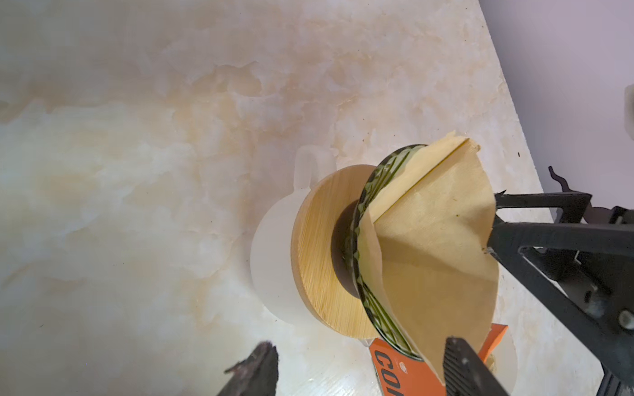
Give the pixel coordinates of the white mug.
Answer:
(278, 258)

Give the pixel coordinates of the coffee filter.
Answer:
(437,258)

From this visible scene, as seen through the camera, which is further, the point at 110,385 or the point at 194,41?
the point at 194,41

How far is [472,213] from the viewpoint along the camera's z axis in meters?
0.147

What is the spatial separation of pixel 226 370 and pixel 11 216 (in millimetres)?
158

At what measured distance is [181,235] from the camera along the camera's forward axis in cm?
23.6

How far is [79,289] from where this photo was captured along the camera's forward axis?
8.25 inches

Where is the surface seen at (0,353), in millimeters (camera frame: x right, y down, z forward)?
(-169, 78, 194)

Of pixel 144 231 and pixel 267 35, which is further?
pixel 267 35

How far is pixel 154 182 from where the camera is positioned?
0.233 metres

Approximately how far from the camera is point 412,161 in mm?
128

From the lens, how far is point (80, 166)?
21.7cm

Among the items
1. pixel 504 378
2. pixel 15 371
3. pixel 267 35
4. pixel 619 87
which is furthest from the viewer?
pixel 619 87

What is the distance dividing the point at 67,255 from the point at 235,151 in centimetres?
12.0

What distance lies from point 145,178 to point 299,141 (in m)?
0.122

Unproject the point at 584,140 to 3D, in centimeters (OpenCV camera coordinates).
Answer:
(45.7, -9.2, 45.1)

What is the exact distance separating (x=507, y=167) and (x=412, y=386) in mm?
342

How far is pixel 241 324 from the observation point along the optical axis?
24.5cm

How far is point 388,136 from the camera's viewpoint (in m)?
0.332
